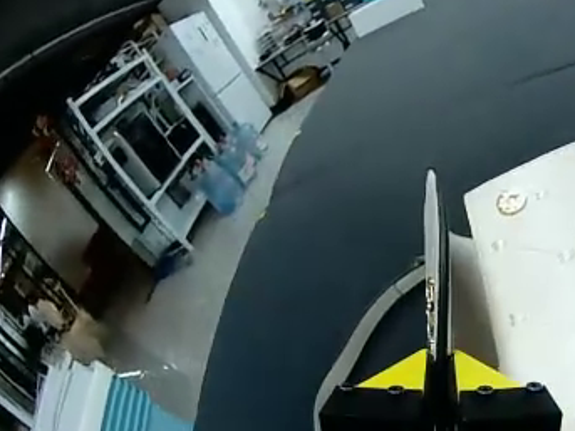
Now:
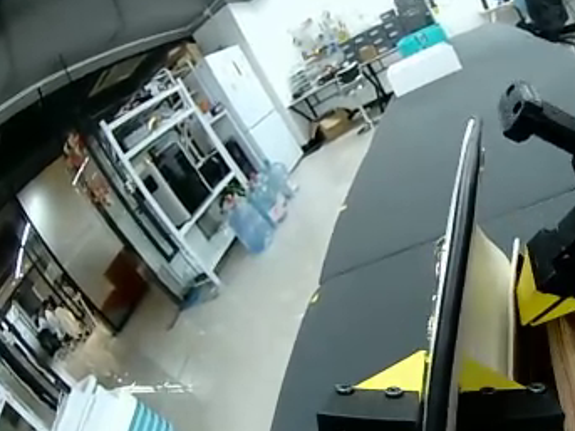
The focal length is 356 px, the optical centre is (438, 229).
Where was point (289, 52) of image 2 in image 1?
[255, 15]
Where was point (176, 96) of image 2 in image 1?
[142, 66]
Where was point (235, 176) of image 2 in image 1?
[204, 141]
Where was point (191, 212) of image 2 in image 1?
[162, 180]
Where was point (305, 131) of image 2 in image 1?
[274, 92]
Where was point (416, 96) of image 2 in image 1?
[379, 32]
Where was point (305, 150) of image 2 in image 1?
[274, 110]
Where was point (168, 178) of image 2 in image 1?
[137, 148]
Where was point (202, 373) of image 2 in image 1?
[180, 341]
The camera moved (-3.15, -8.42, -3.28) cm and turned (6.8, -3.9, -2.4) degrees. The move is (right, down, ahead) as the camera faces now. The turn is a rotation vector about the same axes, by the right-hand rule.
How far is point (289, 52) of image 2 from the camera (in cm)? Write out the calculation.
Same point in image 1: (255, 15)
Lens distortion: too large to triangulate
Depth by eye ≈ 499.5 cm
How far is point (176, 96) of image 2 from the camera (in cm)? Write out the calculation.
Same point in image 1: (142, 66)
Lens distortion: too large to triangulate
Depth by eye ≈ 322.0 cm
